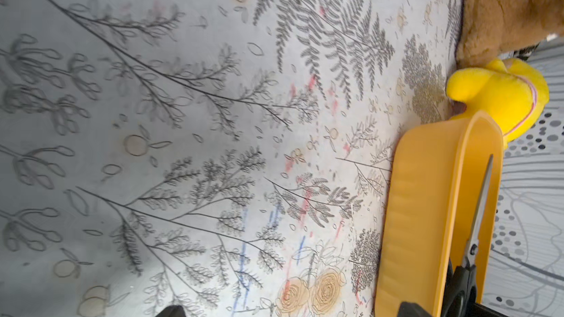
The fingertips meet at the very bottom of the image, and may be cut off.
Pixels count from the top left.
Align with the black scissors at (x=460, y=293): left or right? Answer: right
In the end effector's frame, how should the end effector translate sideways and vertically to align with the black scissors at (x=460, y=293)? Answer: right: 15.7 centimetres; down: 9.1 centimetres
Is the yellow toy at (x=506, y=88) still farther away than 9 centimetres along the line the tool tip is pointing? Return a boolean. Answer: true
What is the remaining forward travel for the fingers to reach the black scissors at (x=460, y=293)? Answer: 8.3 centimetres
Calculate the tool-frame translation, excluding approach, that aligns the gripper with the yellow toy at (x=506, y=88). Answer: right: 25.7 centimetres; up: 5.8 centimetres
